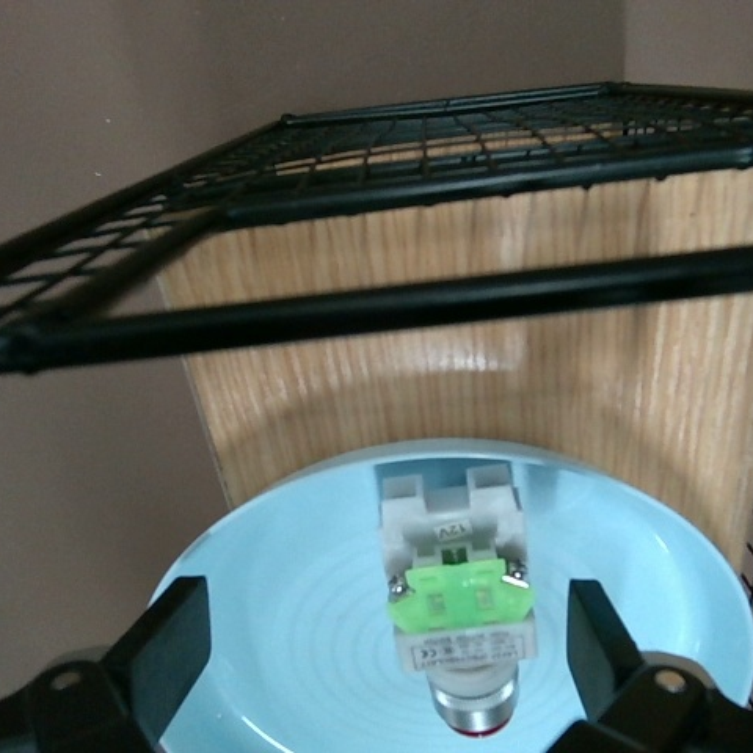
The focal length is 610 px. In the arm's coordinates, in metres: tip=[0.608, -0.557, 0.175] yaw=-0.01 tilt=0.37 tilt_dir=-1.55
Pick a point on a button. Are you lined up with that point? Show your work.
Button: pixel (454, 603)
Spot straight below the gripper: (388, 613)
Error right in the picture ~ 0.018 m
Error up in the picture ~ 0.010 m
Picture right, in the arm's axes = (cos(yaw), sin(yaw)) = (cos(-0.01), sin(-0.01)) = (1.000, -0.010)
Picture up, in the arm's axes = (-sin(yaw), cos(yaw)) = (0.010, 1.000)
Move = error right * picture right + error up * picture up = 0.018 * (1.000, -0.010) + 0.010 * (0.010, 1.000) = (0.018, 0.010) m
Target = tip + move = (0.608, -0.557) + (0.018, 0.010) = (0.626, -0.547) m
Length of the move = sqrt(0.018**2 + 0.010**2) = 0.021 m
Lined up (within 0.02 m)? 0.021 >= 0.02, so no
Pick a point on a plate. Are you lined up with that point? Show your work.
Plate: pixel (280, 629)
Spot straight below the gripper: (388, 613)
Error right in the picture ~ -0.037 m
Error up in the picture ~ -0.028 m
Picture right, in the arm's axes = (cos(yaw), sin(yaw)) = (cos(-0.01), sin(-0.01)) = (1.000, -0.010)
Picture up, in the arm's axes = (-sin(yaw), cos(yaw)) = (0.010, 1.000)
Move = error right * picture right + error up * picture up = -0.037 * (1.000, -0.010) + (-0.028) * (0.010, 1.000) = (-0.037, -0.028) m
Target = tip + move = (0.608, -0.557) + (-0.037, -0.028) = (0.571, -0.585) m
Length of the move = sqrt((-0.037)**2 + (-0.028)**2) = 0.046 m
Lined up (within 0.02 m)? 0.046 >= 0.02, so no
